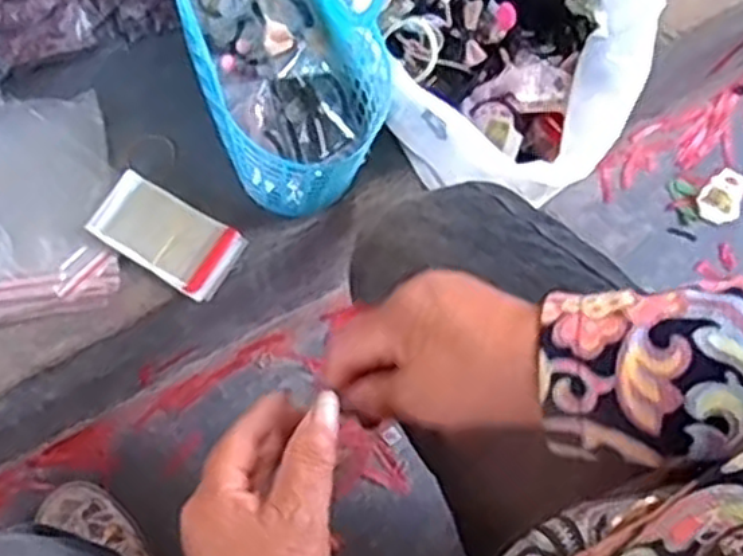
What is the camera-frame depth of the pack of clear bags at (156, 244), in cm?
73.5
